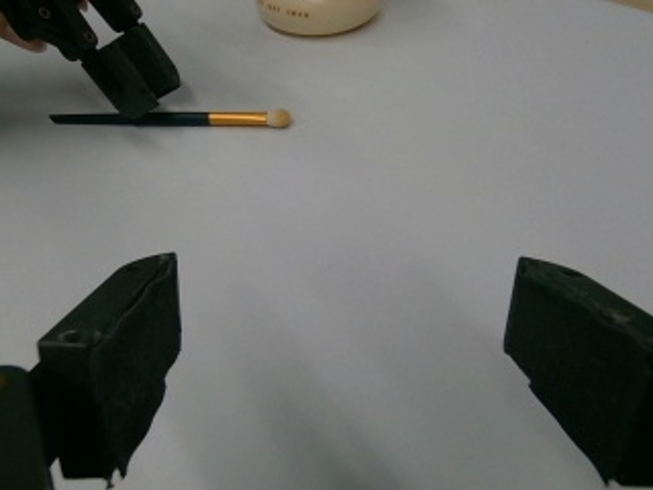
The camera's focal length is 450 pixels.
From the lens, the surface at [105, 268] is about 19.7 centimeters away.
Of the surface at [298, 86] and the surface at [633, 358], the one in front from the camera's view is the surface at [633, 358].
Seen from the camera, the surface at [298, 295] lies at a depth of 18.6 centimeters.
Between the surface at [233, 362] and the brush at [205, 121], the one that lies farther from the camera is the brush at [205, 121].
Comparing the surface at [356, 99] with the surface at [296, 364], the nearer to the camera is the surface at [296, 364].
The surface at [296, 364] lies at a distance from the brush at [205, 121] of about 16.8 centimeters.
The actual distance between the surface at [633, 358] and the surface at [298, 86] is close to 26.4 centimeters.
